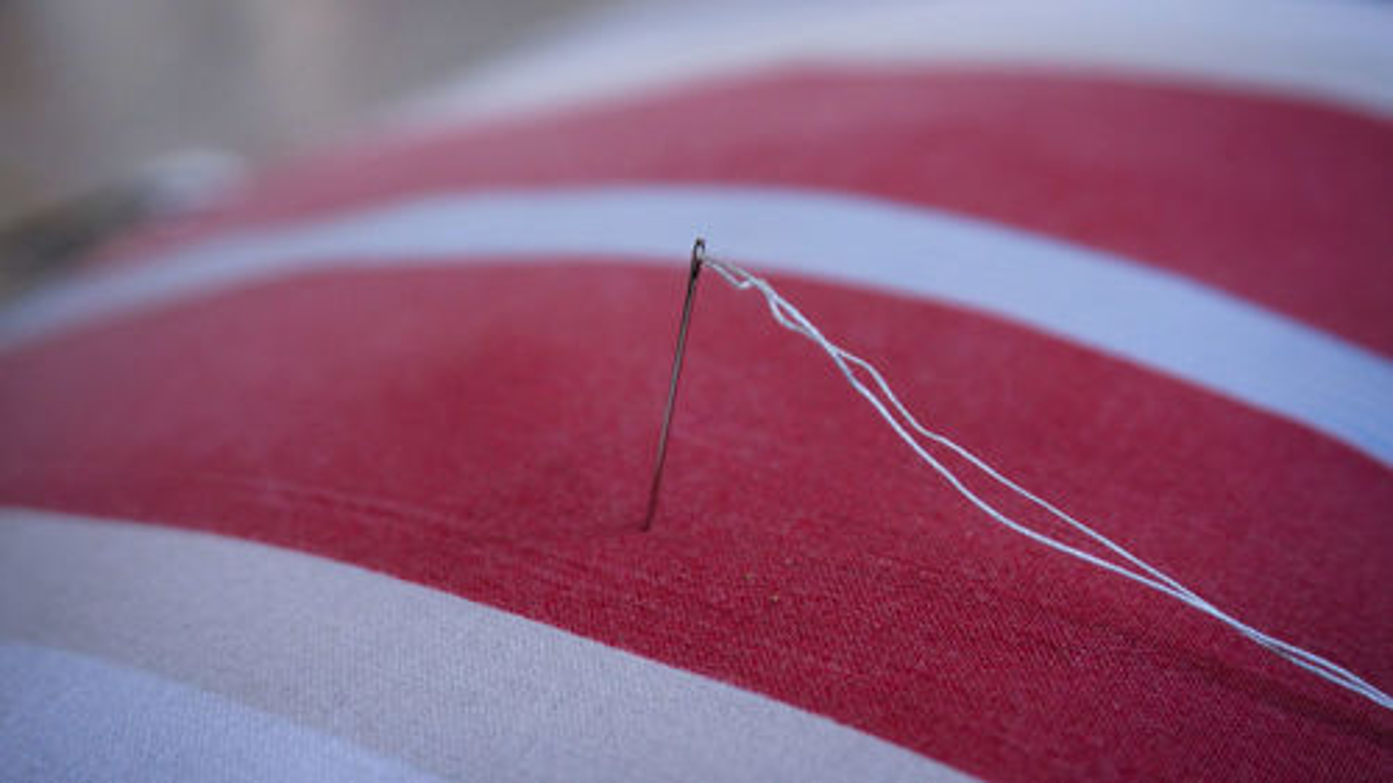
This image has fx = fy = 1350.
(1) distance from camera to the metal needle shaft, in cm? Leave out the unit.
Solution: 13.7
